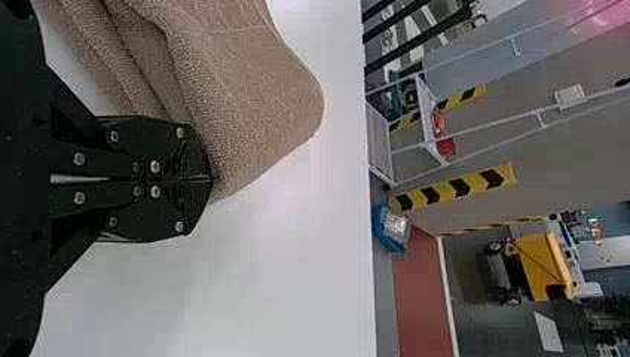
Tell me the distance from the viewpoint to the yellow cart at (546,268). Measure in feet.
12.0
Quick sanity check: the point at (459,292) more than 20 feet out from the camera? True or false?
False.
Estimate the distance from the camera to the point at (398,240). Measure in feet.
6.6
